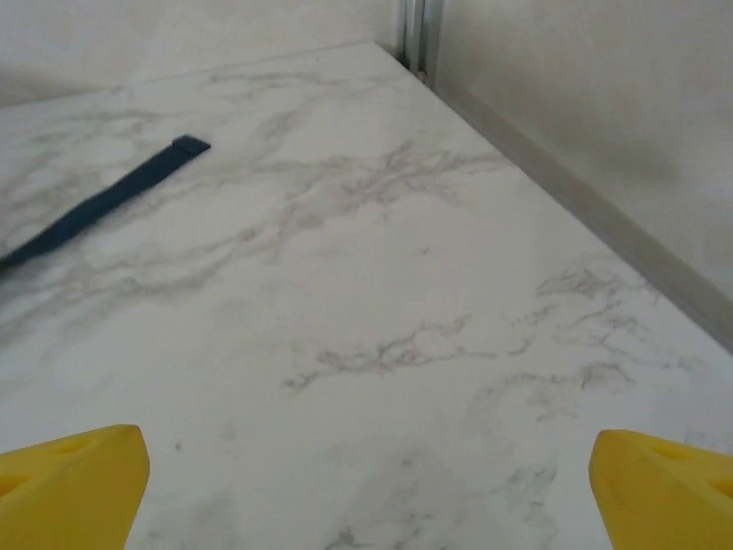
The depth of the surface at (518, 407) is 199 mm.
Relative to the camera, the surface at (154, 525) sits at a depth of 166 mm.
The range from the camera to the surface at (105, 46) is 370 mm.
In this image, the depth of the surface at (189, 440) is roughly 188 mm.
